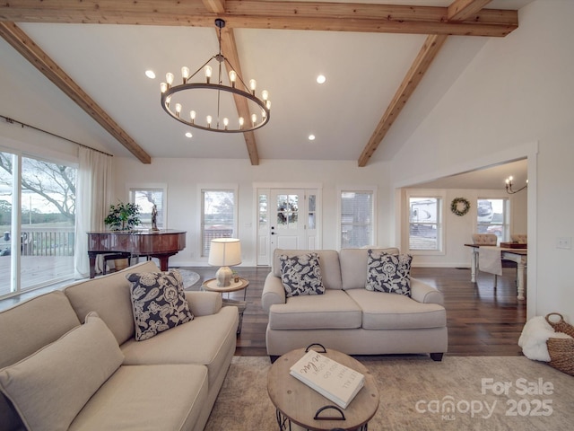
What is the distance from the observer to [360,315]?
216cm

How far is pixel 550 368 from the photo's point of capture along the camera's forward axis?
2123 mm

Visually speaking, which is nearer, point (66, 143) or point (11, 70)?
point (11, 70)

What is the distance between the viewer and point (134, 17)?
267 cm

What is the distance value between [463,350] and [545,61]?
303 centimetres

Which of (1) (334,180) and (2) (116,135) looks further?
(1) (334,180)

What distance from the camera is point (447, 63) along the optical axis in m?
3.44

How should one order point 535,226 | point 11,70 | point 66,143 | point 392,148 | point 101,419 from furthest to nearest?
point 392,148 → point 66,143 → point 11,70 → point 535,226 → point 101,419

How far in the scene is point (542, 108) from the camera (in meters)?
2.46

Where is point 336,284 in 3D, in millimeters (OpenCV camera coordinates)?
(584, 805, 2809)

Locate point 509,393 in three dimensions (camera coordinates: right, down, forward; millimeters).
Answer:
(1707, 1363, 1834)

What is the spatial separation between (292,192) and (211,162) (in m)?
2.19

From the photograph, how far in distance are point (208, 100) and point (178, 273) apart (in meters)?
3.26

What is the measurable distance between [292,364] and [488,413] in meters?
1.45

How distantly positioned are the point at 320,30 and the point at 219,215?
4.50 metres

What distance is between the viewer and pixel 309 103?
423 centimetres

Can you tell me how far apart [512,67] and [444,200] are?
12.2ft

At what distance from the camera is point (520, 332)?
274cm

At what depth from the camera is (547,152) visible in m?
2.42

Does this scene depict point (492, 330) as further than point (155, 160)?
No

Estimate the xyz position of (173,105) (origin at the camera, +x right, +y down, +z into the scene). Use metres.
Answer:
(-2.00, -1.94, 4.22)

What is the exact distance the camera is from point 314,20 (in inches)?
106

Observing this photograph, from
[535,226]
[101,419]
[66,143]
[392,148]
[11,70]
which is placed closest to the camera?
[101,419]
